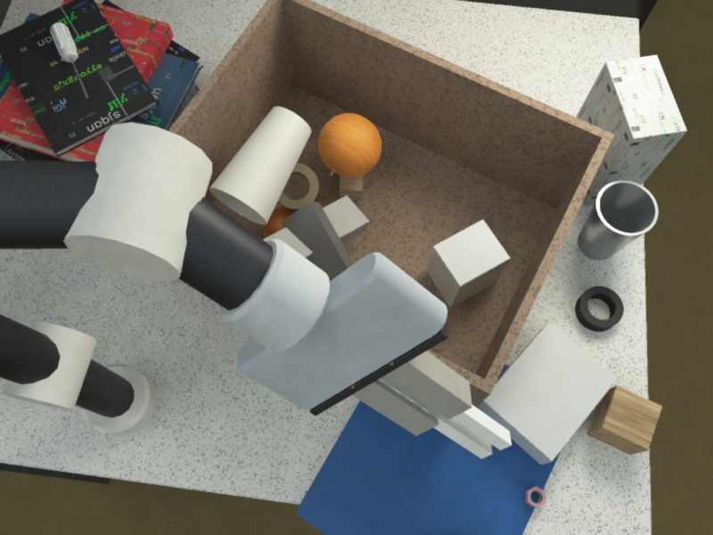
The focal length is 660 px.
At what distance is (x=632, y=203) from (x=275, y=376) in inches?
20.48

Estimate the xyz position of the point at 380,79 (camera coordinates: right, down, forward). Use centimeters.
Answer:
(2.8, -22.1, 77.6)

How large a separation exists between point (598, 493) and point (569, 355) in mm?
151

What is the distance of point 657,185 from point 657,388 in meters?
0.564

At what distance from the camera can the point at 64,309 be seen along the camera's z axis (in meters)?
0.786

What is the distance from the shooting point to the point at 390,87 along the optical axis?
779 millimetres

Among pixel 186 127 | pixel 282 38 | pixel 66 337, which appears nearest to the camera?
pixel 66 337

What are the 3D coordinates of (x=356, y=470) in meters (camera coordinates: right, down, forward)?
(0.000, 0.221, 0.717)

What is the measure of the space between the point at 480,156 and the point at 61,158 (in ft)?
1.654

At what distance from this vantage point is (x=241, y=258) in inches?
13.73

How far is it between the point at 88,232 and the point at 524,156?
0.567 m

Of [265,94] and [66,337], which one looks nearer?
[66,337]

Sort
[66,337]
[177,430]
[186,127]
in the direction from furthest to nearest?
[177,430] > [186,127] > [66,337]

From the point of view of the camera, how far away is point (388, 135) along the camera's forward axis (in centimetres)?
86.3

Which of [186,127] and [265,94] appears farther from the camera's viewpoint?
[265,94]

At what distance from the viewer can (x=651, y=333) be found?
1.658 m

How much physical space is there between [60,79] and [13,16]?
0.243 meters

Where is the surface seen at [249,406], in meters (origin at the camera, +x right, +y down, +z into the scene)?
(-0.120, 0.157, 0.745)

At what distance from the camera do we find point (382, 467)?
0.718 metres

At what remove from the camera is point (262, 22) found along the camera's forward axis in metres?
0.725

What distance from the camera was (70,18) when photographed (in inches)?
32.36

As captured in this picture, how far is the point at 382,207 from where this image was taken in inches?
32.51
